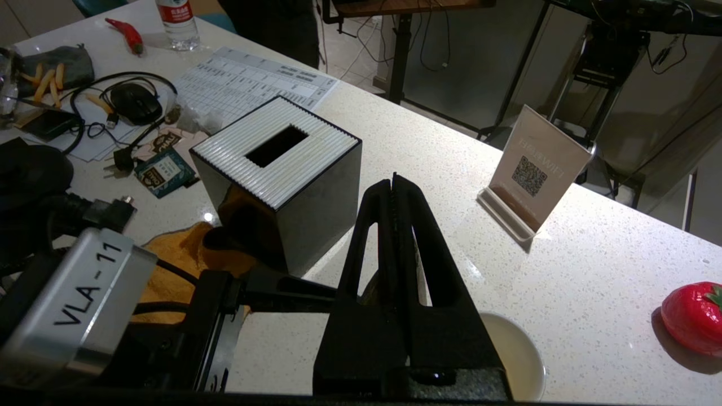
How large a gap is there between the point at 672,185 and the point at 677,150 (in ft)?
0.756

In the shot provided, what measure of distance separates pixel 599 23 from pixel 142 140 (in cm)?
115.1

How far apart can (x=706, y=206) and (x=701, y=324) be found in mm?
881

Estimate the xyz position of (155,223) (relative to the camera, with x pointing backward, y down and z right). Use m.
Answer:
(-0.513, 0.026, -0.293)

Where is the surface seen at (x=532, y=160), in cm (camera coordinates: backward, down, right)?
(-47.3, -5.7, 22.2)

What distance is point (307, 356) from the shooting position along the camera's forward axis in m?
0.410

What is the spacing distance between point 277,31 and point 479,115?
1032 millimetres

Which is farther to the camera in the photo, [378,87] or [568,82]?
[378,87]

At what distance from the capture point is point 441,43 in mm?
1529

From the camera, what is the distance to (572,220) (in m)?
0.541

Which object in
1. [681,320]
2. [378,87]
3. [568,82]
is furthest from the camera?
[378,87]

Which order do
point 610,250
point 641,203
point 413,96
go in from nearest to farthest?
point 610,250 → point 641,203 → point 413,96

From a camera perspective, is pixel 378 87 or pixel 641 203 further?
pixel 378 87

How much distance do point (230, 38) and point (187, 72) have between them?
0.518 feet

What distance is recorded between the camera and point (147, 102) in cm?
64.6

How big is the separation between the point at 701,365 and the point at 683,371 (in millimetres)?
25

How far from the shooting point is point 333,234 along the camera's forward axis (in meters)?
0.481

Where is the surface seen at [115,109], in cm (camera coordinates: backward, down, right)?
(-64.9, -17.1, -44.5)

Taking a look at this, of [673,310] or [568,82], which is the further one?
[568,82]

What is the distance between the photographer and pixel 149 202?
0.535 m

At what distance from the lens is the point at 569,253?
0.504 meters

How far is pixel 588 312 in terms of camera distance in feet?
1.476

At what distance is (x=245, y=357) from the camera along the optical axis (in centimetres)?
40.6
